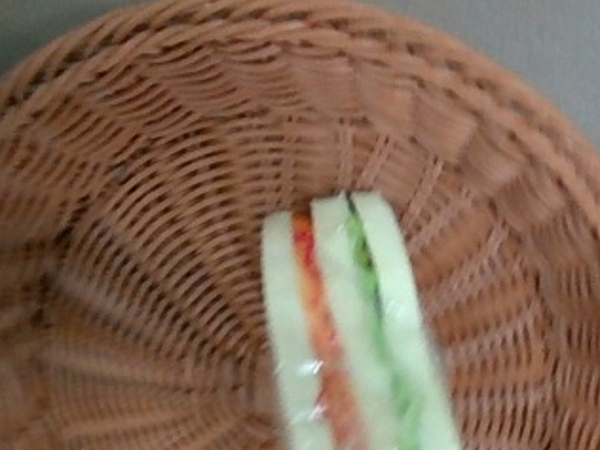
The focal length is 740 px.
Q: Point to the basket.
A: column 90, row 325
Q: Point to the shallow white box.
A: shallow white box not found
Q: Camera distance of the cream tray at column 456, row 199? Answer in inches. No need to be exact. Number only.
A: not in view
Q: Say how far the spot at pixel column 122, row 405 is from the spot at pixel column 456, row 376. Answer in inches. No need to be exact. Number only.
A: 6
